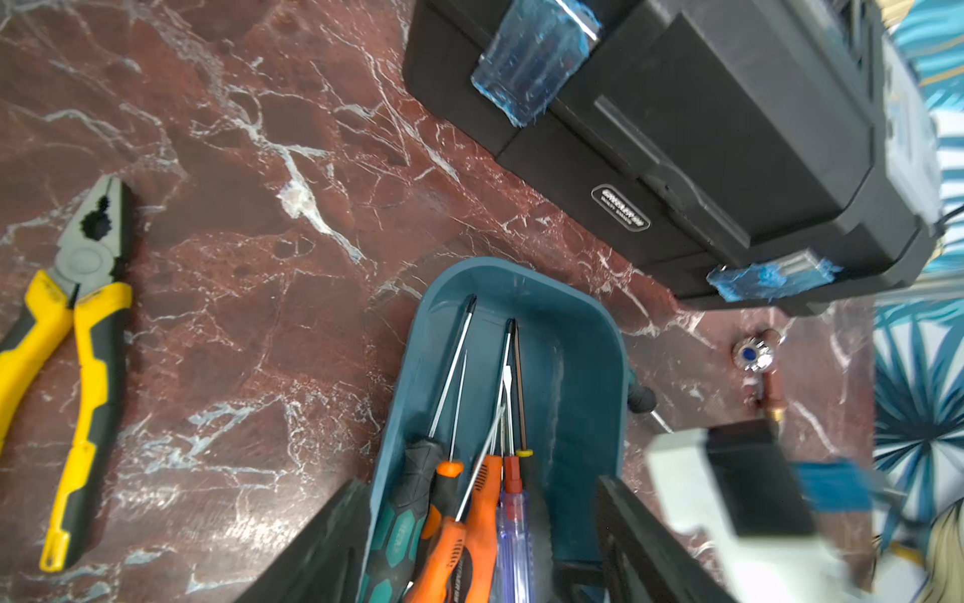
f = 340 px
Could you estimate how far the orange handle near (437, 560) is from the fingertips of the gripper?
A) 50 centimetres
B) 26 centimetres
C) 14 centimetres
C
